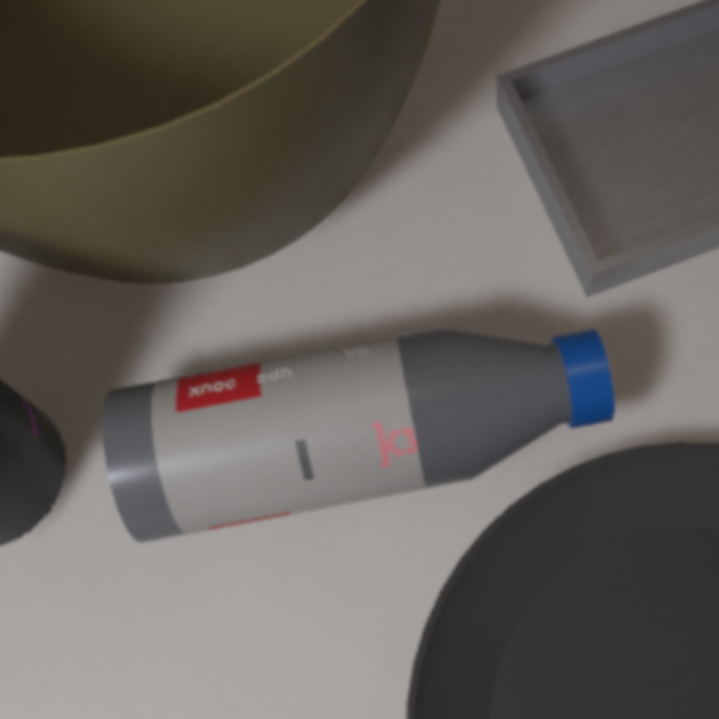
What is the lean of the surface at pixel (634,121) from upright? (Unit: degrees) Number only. 90
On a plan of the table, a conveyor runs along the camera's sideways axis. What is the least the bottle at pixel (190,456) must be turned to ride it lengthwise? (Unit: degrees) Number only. 9
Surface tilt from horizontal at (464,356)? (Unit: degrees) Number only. 28
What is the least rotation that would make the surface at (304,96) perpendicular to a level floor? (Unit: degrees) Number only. 3
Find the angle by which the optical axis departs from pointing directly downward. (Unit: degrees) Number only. 21
